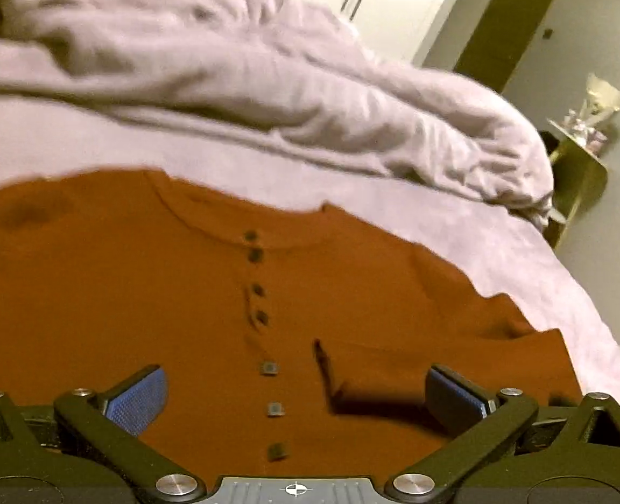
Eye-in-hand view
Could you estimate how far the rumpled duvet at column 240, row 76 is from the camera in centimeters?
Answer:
Around 47.9 centimetres
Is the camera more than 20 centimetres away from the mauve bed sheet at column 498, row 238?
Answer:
Yes
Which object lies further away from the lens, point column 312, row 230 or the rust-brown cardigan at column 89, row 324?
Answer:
Point column 312, row 230
